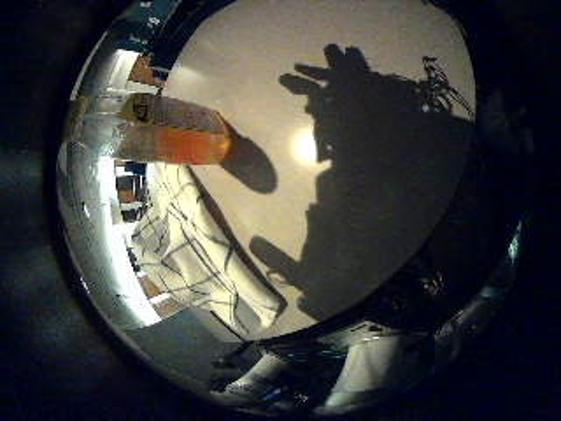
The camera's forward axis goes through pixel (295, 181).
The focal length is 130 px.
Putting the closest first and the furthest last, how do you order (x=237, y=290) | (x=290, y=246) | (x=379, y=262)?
(x=379, y=262) < (x=290, y=246) < (x=237, y=290)

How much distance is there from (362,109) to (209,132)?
0.120m

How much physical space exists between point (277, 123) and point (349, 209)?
0.270 feet

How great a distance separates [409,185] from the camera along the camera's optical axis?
0.065 m

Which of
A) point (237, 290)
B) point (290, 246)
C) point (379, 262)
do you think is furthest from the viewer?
point (237, 290)

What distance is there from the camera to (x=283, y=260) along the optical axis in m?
0.103

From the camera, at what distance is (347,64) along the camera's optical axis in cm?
7.4

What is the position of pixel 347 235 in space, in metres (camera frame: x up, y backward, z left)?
(-0.040, -0.081, -0.035)

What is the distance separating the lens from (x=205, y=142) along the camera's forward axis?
3.78 inches

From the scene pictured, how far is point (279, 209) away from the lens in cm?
10.1

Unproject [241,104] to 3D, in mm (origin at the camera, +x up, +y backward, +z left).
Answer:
(72, -115, 56)

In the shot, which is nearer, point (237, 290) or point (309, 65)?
point (309, 65)

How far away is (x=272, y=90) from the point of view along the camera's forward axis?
10.0 cm

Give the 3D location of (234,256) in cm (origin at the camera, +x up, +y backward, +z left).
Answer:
(-8.0, -11.0, 6.3)

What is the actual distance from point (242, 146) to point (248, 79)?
0.073 m

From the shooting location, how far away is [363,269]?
76 mm

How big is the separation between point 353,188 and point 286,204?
5.0 cm

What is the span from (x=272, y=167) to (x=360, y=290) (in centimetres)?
12.3

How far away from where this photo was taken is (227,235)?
0.132 m

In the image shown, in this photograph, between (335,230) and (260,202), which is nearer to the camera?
(335,230)

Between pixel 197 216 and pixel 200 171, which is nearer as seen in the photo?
pixel 197 216

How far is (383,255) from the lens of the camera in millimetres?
71

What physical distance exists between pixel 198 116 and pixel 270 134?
72 mm
